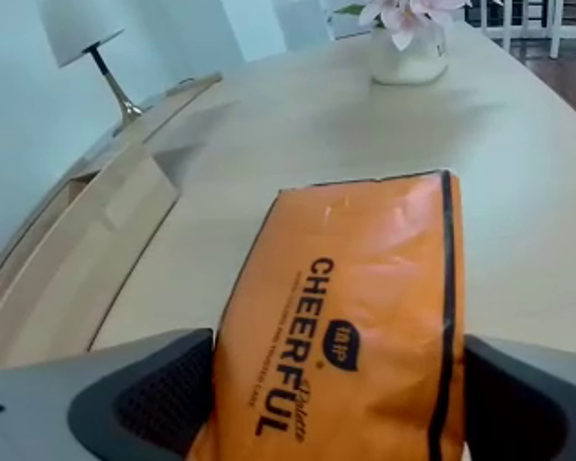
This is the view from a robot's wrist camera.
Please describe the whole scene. An orange packet with dark printing is at the front, between the dark fingers of a gripper. Behind it is a long pale tabletop with pink flowers in a white pot. A lamp with a white shade stands on the left, near a pale wooden piece along the edge.
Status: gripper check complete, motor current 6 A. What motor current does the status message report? 6 A
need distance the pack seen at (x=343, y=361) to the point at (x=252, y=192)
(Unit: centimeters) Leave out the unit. 20.5
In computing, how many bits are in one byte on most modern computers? Eight bits
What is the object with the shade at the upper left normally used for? Lighting a room
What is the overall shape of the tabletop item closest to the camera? Roughly rectangular
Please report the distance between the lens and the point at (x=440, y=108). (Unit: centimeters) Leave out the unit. 25.5
